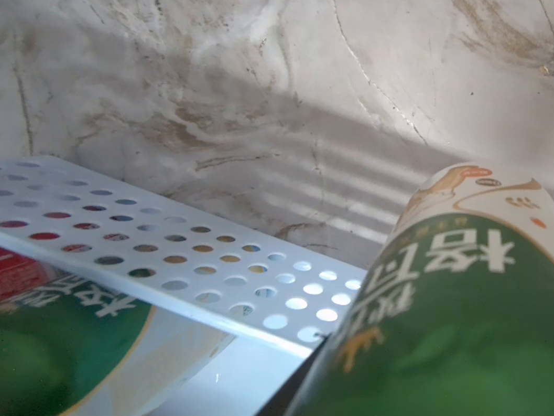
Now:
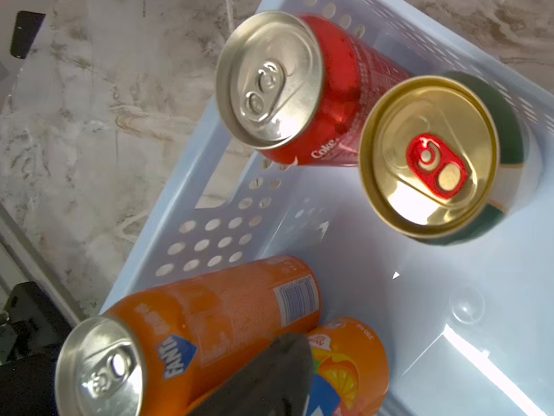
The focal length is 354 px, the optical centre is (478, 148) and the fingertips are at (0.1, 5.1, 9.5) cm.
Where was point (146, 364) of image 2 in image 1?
out of view
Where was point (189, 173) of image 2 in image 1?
out of view
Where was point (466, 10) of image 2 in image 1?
[142, 115]
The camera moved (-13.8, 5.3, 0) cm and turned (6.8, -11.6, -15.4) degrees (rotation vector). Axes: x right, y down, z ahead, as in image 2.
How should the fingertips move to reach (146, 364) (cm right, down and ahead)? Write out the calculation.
Match in image 1: out of view, so can't triangulate
Depth ≈ 15.5 cm
Right of the camera ≈ -14.6 cm
Down from the camera ≈ 8.8 cm
Offset = (right, down, depth) − fingertips = (-14.6, 8.8, 15.5) − (0.1, 5.1, 9.5) = (-14.7, 3.7, 6.0) cm
If I closed now, would that point be between the fingertips? no
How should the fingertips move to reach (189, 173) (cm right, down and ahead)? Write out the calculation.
Match in image 1: out of view, so can't triangulate
Depth ≈ 19.6 cm
Right of the camera = (x − centre x) × depth / focal length = (189 − 478) × 19.6 / 354 = -16.0 cm
Down from the camera = (y − centre y) × depth / focal length = (173 − 148) × 19.6 / 354 = 1.4 cm
Offset = (right, down, depth) − fingertips = (-16.0, 1.4, 19.6) − (0.1, 5.1, 9.5) = (-16.1, -3.7, 10.1) cm
If I closed now, would that point be between the fingertips? no
